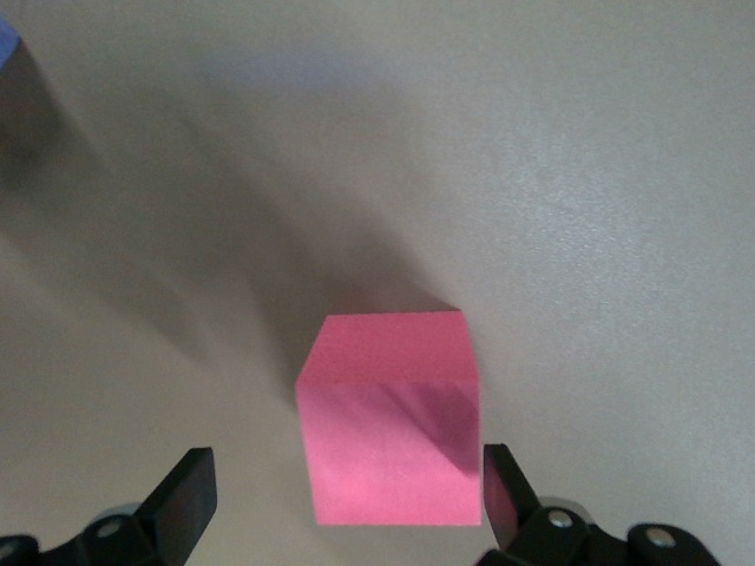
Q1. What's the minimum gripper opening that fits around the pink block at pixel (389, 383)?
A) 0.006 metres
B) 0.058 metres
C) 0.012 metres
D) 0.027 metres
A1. B

